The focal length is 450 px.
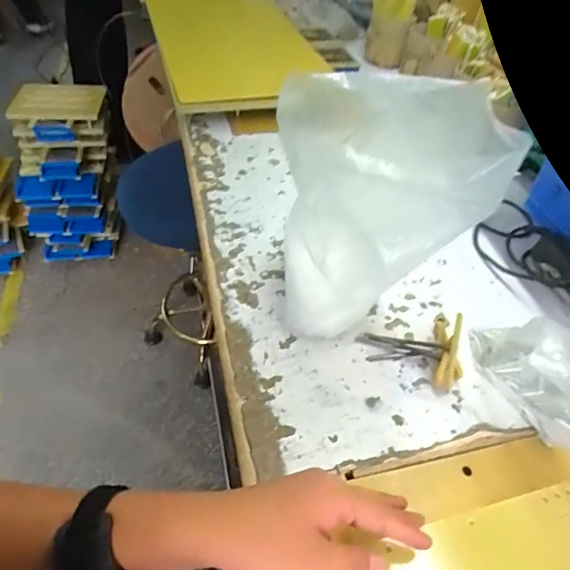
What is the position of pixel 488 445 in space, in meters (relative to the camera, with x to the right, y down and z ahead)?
(0.185, 0.147, 0.413)

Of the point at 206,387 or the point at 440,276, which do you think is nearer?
the point at 440,276

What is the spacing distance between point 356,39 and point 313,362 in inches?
38.09

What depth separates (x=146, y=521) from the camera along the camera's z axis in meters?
0.279

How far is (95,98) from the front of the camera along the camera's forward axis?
1386 millimetres

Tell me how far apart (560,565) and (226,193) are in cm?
53.9

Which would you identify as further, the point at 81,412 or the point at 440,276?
the point at 81,412

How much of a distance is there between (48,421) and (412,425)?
1105mm

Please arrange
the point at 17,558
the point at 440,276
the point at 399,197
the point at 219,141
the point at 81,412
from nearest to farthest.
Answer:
the point at 17,558, the point at 399,197, the point at 440,276, the point at 219,141, the point at 81,412

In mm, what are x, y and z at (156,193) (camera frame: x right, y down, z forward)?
(-360, -257, 1267)

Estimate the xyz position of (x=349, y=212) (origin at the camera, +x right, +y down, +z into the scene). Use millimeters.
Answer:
(57, -64, 398)

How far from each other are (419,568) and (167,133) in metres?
1.172

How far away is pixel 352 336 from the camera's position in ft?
1.575

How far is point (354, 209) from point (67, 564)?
1.070 ft

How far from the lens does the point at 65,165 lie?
1.298 meters

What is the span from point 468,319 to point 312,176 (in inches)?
9.88

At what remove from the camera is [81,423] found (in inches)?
47.54

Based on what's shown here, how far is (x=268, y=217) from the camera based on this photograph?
23.90 inches

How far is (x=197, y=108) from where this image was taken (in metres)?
0.772

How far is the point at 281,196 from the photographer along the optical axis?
0.647 meters

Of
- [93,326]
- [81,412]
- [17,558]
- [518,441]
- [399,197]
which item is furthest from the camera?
[93,326]

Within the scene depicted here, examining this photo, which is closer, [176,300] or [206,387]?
[206,387]

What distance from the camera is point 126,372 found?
1.286 meters
